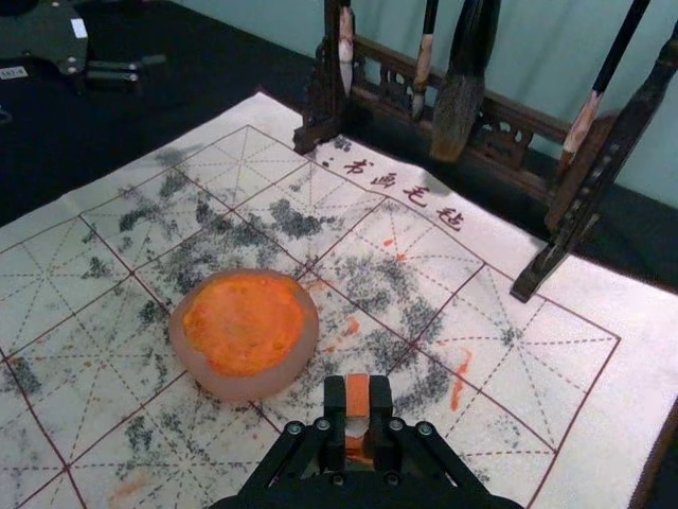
The round dish at (262, 384) is how far from the orange-ended block at (356, 382)? Measure in centimetres.
11.8 cm

How wide is the round dish, so I know how far to open the claw? Measure in centimetres.
9.1 cm

Of the orange-ended block at (356, 382) and the round dish, which is a longer way from the camera?
the round dish

